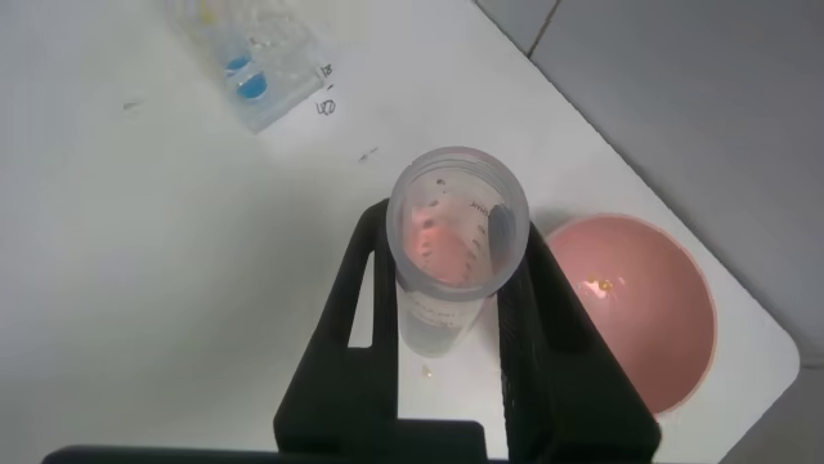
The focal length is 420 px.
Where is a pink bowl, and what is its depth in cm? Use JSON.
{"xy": [634, 275], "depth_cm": 35.0}
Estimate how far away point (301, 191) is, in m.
0.384
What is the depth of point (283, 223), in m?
0.376
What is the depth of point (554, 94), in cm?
41.8
